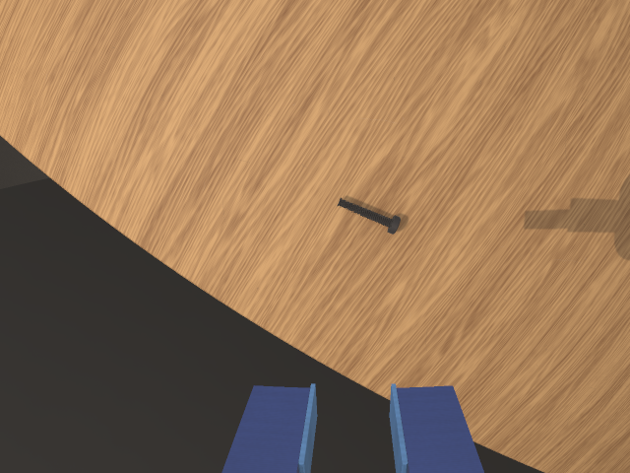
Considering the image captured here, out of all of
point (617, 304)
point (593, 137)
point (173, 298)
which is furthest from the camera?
point (173, 298)

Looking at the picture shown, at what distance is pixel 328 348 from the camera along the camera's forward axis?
27.7cm

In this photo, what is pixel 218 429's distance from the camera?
13.59 inches

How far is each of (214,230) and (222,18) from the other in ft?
0.449

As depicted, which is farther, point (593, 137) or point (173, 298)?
point (173, 298)

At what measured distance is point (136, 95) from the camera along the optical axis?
9.76 inches

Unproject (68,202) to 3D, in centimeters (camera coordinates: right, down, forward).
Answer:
(-35.0, -4.7, 50.9)

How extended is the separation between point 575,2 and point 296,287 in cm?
26.8

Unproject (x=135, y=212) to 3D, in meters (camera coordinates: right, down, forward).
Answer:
(-0.126, -0.017, 0.268)

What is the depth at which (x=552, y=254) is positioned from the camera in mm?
243

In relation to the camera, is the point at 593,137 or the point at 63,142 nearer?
the point at 593,137

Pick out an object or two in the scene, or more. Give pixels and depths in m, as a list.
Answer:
- bolt (372,216): 0.243 m

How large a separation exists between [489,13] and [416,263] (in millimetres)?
167

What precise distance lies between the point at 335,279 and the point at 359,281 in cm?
1.6

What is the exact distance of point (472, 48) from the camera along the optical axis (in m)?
0.218

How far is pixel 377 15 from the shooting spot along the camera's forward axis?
220 mm

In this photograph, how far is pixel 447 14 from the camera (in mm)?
214

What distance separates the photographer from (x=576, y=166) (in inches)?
8.93
